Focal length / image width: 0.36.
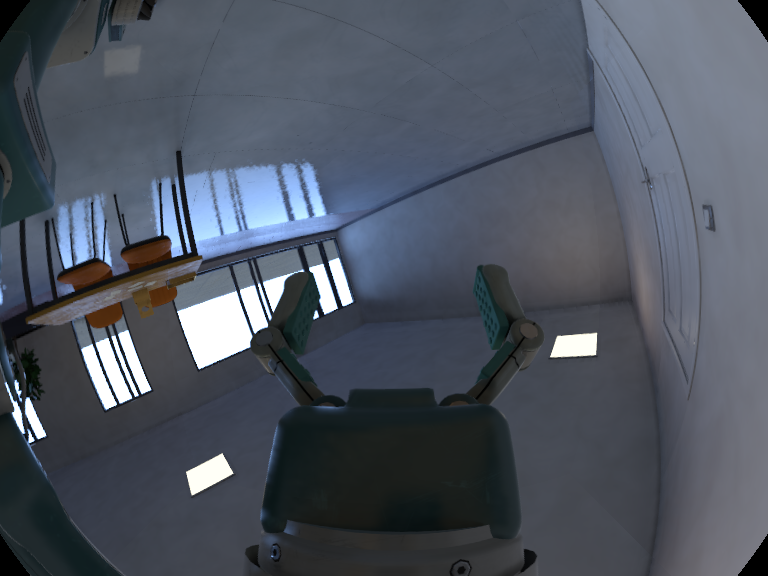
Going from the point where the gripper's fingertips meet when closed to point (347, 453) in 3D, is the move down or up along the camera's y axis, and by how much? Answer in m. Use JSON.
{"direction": "down", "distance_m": 0.038}

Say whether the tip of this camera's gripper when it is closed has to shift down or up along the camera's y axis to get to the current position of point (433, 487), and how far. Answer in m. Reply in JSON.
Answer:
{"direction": "down", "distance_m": 0.042}

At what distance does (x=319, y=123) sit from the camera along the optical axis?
1680 mm

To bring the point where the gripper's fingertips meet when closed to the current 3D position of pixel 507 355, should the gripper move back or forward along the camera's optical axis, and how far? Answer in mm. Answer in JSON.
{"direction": "back", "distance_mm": 41}

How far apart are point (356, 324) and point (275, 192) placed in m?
4.960

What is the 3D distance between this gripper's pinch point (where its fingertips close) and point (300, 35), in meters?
1.333

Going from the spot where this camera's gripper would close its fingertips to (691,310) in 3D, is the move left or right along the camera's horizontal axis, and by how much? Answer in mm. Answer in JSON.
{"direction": "right", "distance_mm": 1465}

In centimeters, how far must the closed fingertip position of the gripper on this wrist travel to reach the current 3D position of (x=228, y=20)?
123.0

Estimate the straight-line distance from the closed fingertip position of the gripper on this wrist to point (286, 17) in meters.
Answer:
1.256

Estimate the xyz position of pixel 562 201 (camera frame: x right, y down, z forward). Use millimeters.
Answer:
(2738, -1327, 3456)

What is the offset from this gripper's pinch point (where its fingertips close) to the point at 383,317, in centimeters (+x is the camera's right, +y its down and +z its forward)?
(-1.8, 75.1, 681.6)

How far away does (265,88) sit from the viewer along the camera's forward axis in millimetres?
1084

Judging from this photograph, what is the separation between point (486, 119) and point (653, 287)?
2.227 meters

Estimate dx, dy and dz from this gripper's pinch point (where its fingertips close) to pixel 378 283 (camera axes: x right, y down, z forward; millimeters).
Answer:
(-139, -106, 6576)

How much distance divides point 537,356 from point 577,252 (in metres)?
1.917

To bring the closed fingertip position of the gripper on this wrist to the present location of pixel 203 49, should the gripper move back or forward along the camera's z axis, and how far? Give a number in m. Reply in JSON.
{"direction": "forward", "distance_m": 0.511}

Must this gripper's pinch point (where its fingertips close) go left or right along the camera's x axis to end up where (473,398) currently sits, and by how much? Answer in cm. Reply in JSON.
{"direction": "right", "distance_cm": 2.0}

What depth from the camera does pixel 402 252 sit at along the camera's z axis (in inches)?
232.80

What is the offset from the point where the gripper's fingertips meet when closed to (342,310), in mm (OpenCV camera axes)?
(-1078, 585, 6915)

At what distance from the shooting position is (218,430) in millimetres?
3159
